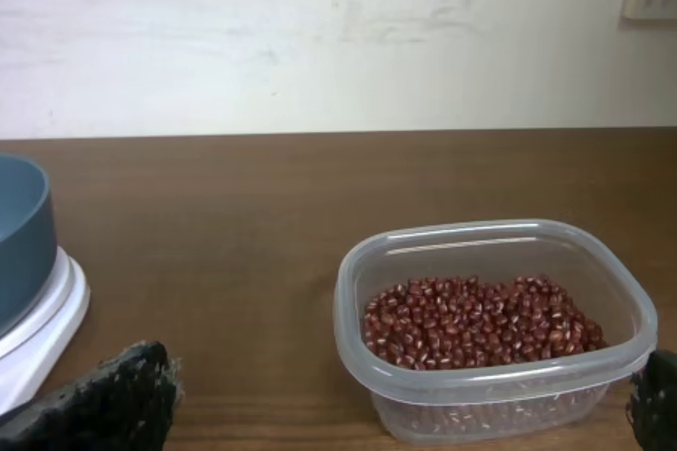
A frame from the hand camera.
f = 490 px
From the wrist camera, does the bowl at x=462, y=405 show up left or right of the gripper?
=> right
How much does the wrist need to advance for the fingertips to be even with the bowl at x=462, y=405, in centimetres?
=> 8.2 cm
